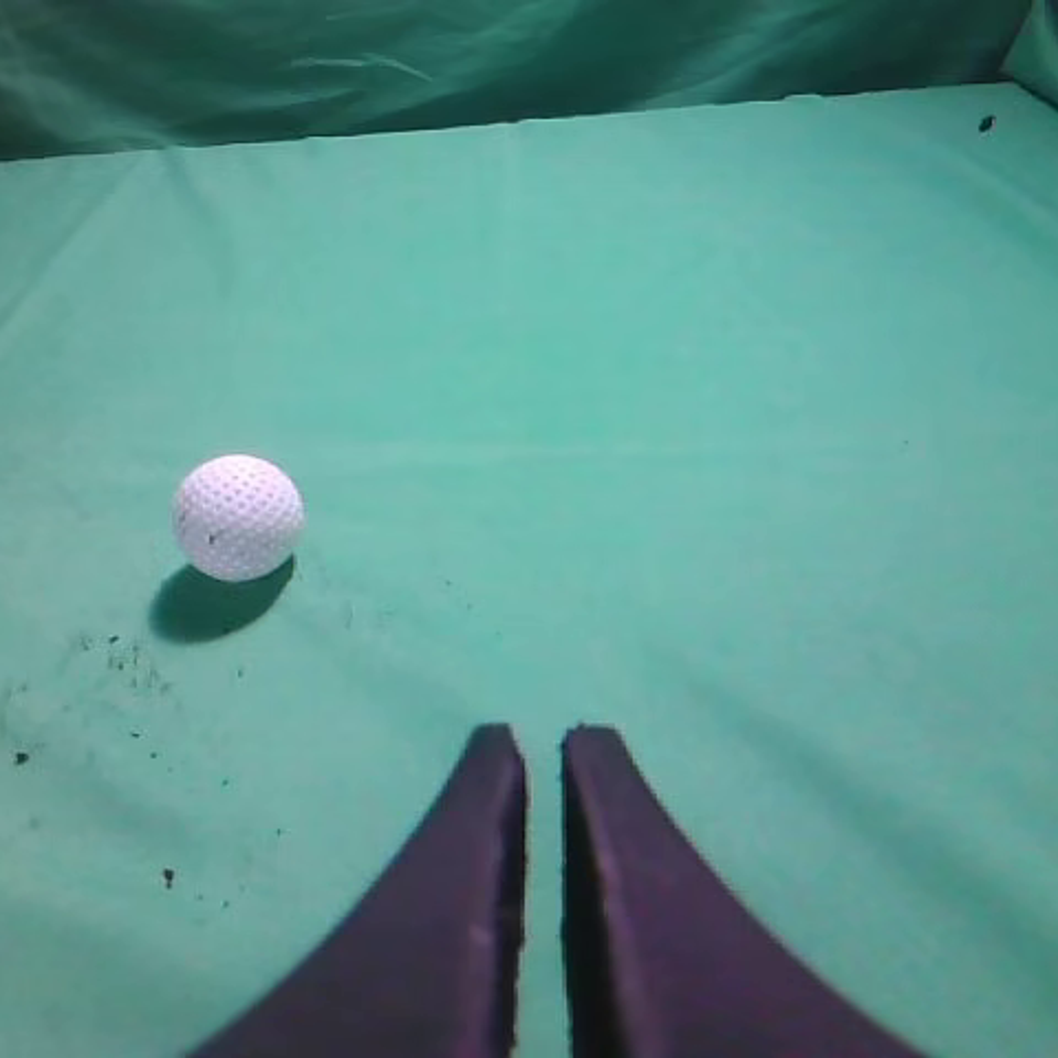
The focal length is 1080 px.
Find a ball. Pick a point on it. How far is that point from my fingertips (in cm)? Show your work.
Where the fingertips would meet: pixel (532, 715), depth ~ 12.1 cm
Ball: pixel (241, 514), depth ~ 32.2 cm
Forward = object depth - fingertip depth = 32.2 - 12.1 = 20.1 cm
Right of the fingertips ~ -8.8 cm
Down from the fingertips ~ -1.8 cm
Total distance = sqrt(forward**2 + right**2 + down**2) = sqrt(20.1**2 + (-8.8)**2 + (-1.8)**2) = 22.0 cm
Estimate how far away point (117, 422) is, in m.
0.431
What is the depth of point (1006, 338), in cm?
42.5
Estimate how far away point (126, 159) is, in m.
0.678
